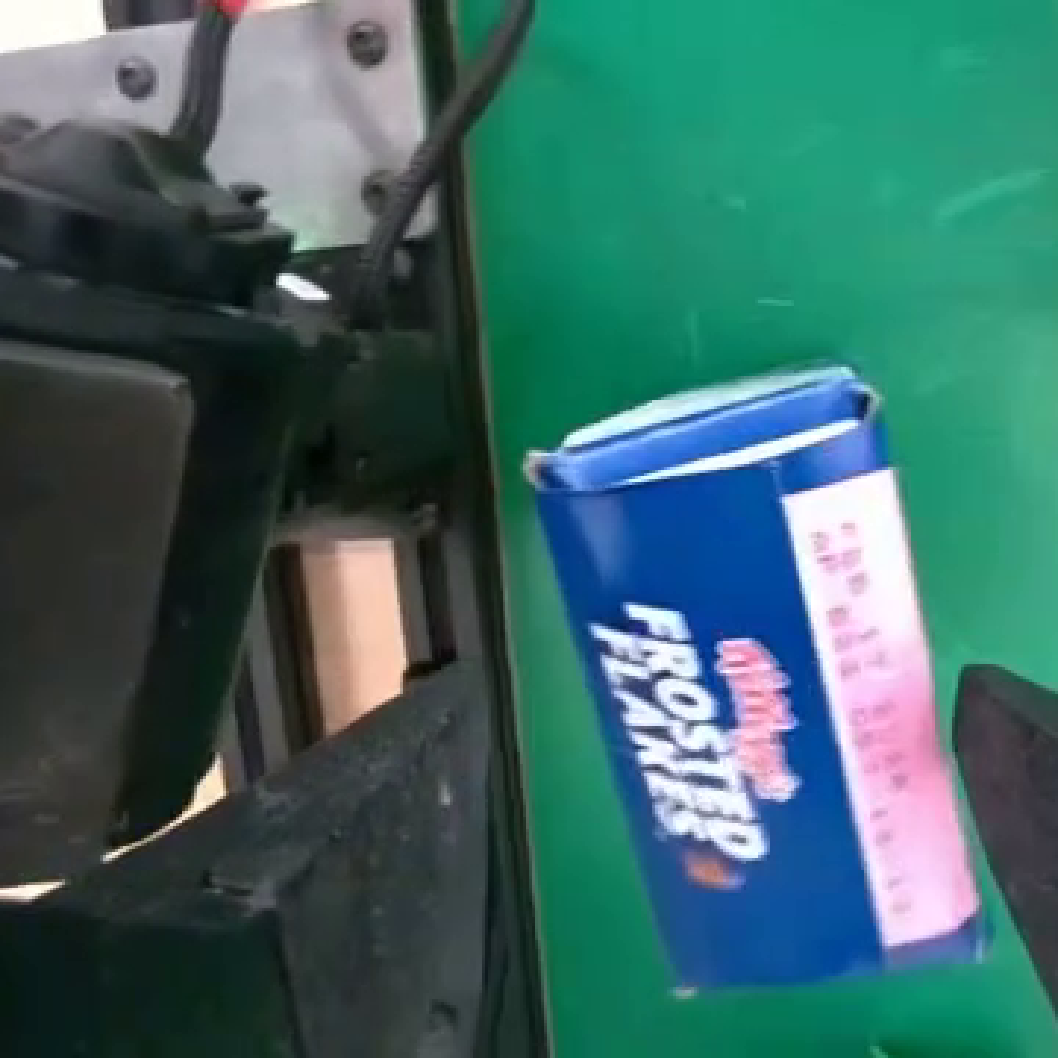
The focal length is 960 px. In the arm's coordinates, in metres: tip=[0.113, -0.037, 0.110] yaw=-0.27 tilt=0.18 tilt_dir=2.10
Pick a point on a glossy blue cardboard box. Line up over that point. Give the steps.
Glossy blue cardboard box: at (762, 677)
Spot straight below the gripper: (725, 704)
Offset right in the image ≈ 0.004 m
Offset up in the image ≈ 0.004 m
Image right, in the arm's axes = (cos(yaw), sin(yaw)) = (cos(-0.27), sin(-0.27)) = (0.964, -0.267)
Image up, in the arm's axes = (-sin(yaw), cos(yaw)) = (0.267, 0.964)
Move = offset right × image right + offset up × image up = 0.004 × (0.964, -0.267) + 0.004 × (0.267, 0.964) = (0.005, 0.003) m
Target = tip + move = (0.113, -0.037) + (0.005, 0.003) = (0.118, -0.034) m
Length of the move = √(0.005² + 0.003²) = 0.006 m
Lined up to begin with (within 0.02 m)? 0.006 < 0.02, so yes
